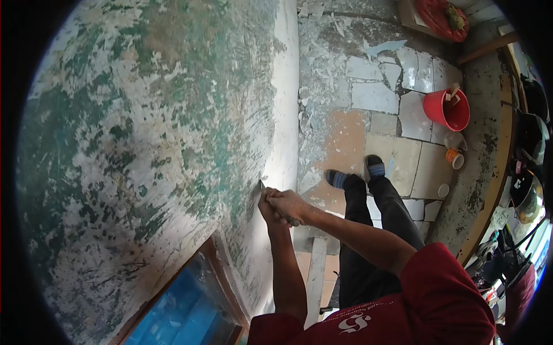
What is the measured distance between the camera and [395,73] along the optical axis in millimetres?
804

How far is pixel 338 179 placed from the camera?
108.4cm

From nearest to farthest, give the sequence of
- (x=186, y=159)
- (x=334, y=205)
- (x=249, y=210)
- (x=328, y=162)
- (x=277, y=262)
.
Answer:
(x=186, y=159)
(x=277, y=262)
(x=249, y=210)
(x=328, y=162)
(x=334, y=205)

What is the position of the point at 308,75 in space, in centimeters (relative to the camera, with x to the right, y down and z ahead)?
(13.6, -62.6, 94.1)

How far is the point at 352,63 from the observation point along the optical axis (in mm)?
852

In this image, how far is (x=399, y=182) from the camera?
103.8 centimetres

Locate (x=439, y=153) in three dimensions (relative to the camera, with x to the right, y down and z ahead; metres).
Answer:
(1.087, -0.182, 0.900)

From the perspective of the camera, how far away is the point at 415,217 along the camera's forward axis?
112.2cm

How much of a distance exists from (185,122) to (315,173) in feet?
3.316

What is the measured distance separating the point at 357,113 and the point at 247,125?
80.9cm

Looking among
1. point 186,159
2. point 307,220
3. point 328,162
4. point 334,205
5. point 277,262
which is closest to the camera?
point 186,159

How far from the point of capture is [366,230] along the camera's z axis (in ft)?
1.005

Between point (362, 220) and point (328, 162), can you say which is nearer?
point (362, 220)

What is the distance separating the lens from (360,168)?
107.7 centimetres

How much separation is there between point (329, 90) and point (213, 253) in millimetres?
1015

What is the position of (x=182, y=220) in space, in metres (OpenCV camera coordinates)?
(-0.155, 0.063, 0.227)

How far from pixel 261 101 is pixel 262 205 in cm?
29.3

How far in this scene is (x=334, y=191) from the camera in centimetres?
116.0

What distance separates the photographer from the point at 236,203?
39.5 centimetres

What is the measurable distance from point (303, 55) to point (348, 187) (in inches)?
34.36

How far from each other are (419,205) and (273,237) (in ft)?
4.040

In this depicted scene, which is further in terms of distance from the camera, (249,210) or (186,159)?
(249,210)

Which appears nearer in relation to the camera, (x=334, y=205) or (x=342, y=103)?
(x=342, y=103)
